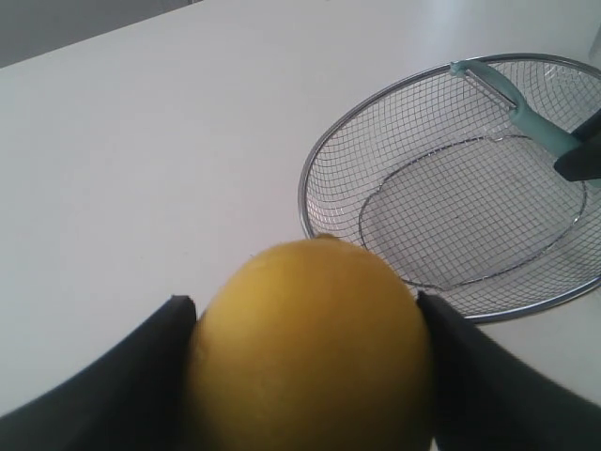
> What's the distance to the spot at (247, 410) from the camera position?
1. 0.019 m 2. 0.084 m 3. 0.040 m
2.
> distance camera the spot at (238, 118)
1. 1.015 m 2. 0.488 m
2.
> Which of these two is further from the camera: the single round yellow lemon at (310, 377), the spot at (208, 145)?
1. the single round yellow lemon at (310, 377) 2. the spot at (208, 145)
2.
